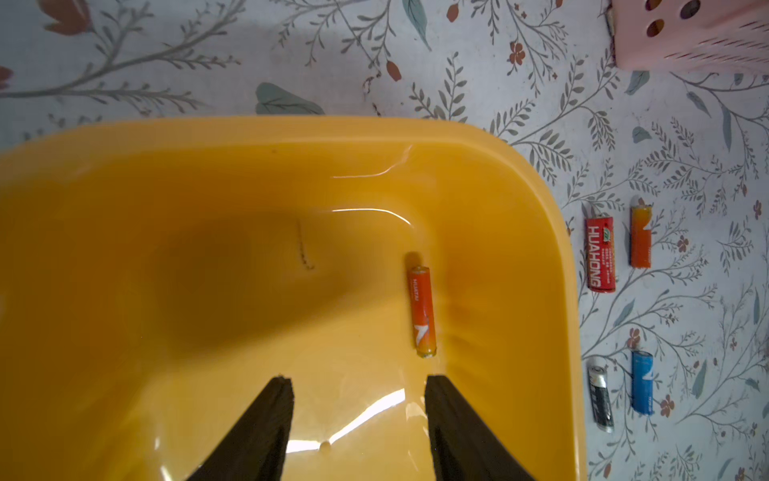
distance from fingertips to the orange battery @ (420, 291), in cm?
5.1 cm

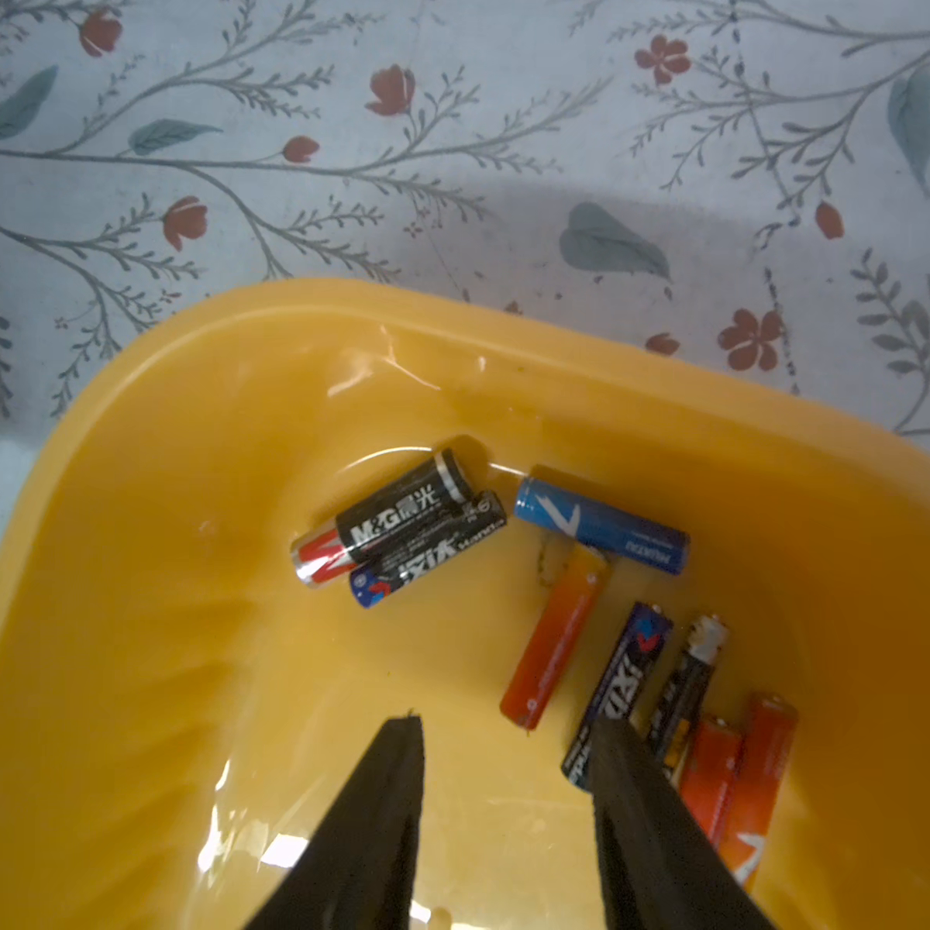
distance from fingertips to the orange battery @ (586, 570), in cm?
4.7 cm

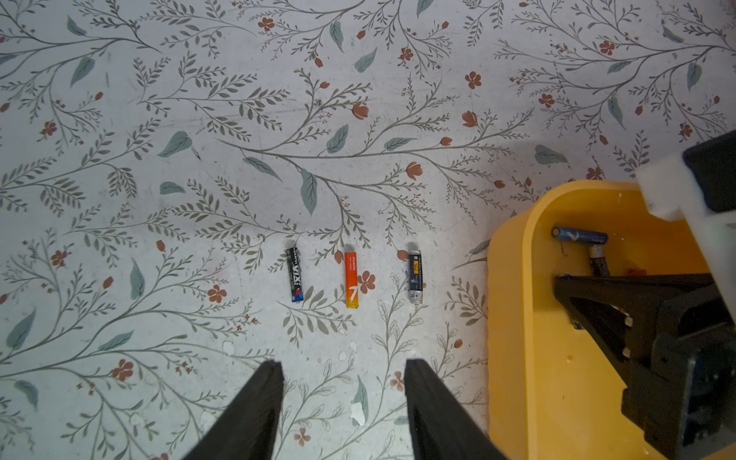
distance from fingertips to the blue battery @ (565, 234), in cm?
22.7 cm

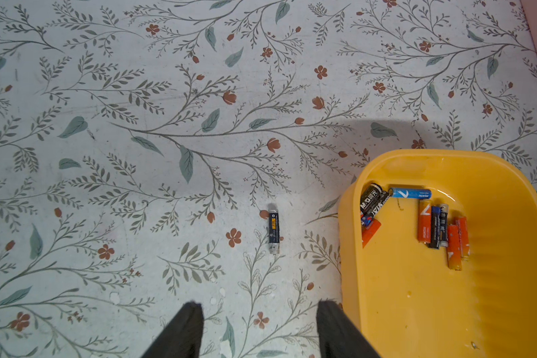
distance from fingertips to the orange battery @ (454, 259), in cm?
23.4 cm

